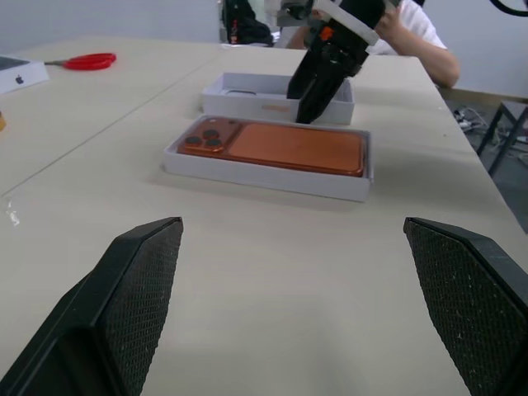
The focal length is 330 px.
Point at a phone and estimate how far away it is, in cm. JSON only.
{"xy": [294, 148], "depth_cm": 27.6}
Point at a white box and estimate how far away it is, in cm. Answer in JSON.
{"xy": [262, 90], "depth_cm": 42.9}
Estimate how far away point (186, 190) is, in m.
0.257
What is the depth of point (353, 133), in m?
0.301
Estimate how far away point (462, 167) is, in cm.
29.9
